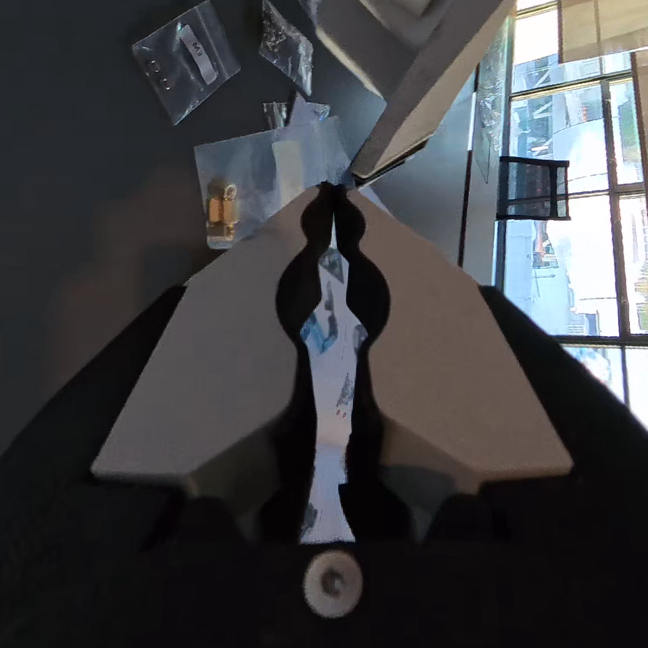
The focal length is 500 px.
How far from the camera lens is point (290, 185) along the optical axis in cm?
24.1

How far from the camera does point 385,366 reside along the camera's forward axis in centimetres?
8.2

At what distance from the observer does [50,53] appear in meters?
0.18

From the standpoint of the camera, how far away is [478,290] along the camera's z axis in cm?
9.5

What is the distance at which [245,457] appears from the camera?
7.2 cm

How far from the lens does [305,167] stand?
11.38 inches

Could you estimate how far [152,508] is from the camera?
0.07 metres

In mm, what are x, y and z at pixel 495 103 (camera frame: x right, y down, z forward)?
(315, -410, 849)

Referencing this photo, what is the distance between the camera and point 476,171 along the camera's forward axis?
724 mm

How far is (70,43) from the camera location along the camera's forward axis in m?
0.19
